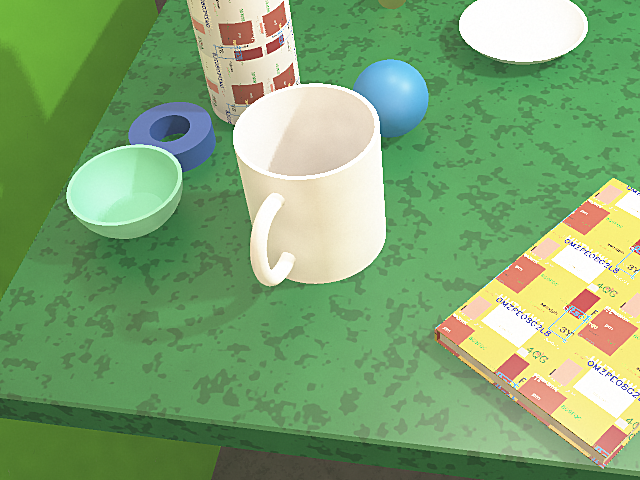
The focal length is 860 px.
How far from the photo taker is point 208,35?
2.037 ft

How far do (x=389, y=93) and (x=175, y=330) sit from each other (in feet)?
0.74

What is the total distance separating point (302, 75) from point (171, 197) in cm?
19.6

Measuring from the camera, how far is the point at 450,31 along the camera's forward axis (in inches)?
29.36

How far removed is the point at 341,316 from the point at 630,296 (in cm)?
17.7

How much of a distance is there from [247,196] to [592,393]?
0.778 ft

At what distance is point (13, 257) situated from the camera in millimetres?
812

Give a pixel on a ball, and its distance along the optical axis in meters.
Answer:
[394,95], 0.616 meters

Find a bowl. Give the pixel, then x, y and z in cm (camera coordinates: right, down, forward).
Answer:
(523, 29), at (17.4, -18.0, 73.0)

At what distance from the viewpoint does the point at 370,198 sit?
21.04 inches

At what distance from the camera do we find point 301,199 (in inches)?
20.04

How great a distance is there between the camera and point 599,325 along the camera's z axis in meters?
0.51

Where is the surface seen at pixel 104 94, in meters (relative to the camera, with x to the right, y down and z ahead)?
(-0.245, -0.165, 0.971)

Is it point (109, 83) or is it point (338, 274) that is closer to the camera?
point (338, 274)

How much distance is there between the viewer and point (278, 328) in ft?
1.79

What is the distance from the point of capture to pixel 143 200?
0.63m

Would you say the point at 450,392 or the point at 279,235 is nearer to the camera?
the point at 450,392

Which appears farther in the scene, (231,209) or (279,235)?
(231,209)

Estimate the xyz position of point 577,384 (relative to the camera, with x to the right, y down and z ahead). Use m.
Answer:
(0.145, 0.081, 0.481)
